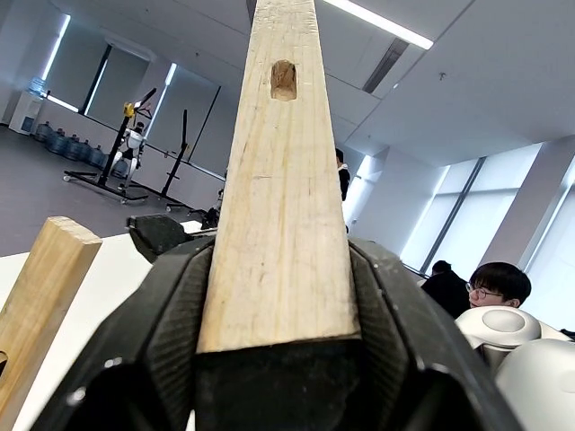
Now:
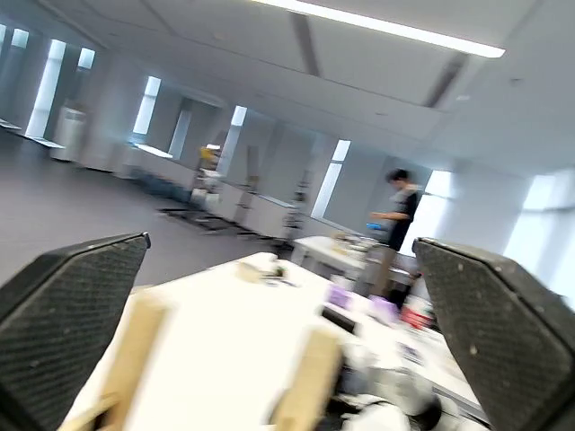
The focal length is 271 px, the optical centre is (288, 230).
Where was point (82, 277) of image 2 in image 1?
on the gripper
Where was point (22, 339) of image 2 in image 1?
on the gripper
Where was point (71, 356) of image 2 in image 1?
on the gripper
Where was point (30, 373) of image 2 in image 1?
on the gripper
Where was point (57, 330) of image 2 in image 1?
on the gripper
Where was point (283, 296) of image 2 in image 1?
hidden
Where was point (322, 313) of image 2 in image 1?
hidden
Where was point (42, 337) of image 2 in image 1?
on the gripper
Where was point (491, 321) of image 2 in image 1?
on the gripper
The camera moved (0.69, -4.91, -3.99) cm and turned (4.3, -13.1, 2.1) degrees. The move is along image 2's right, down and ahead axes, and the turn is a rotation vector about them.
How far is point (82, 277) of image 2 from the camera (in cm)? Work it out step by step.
Match in image 1: it moves with the camera, so can't triangulate
Depth ≈ 6.6 cm
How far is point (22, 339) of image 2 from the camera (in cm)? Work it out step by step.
Match in image 1: it moves with the camera, so can't triangulate
Depth ≈ 4.8 cm
